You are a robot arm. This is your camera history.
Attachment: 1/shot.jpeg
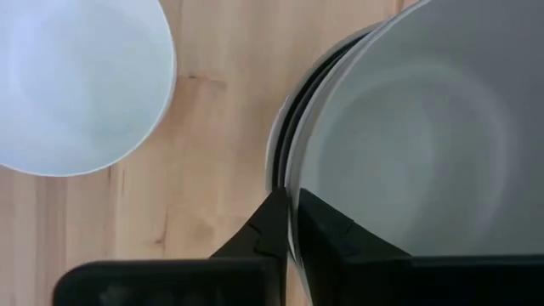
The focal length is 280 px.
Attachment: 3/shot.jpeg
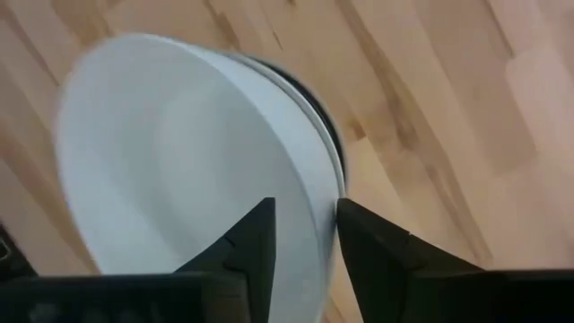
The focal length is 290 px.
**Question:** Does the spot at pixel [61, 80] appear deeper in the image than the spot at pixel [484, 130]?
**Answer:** yes

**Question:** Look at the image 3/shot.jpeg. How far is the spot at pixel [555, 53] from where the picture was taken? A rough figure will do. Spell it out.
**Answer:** ten inches

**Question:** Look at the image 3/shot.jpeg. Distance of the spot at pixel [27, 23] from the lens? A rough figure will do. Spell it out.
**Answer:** twelve inches

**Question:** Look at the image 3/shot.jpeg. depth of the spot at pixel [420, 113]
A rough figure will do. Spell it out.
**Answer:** eleven inches

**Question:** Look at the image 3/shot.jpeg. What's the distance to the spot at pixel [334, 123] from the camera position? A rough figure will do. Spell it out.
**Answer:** eleven inches

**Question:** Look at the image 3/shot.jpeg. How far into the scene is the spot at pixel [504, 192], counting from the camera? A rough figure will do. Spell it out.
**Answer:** eleven inches

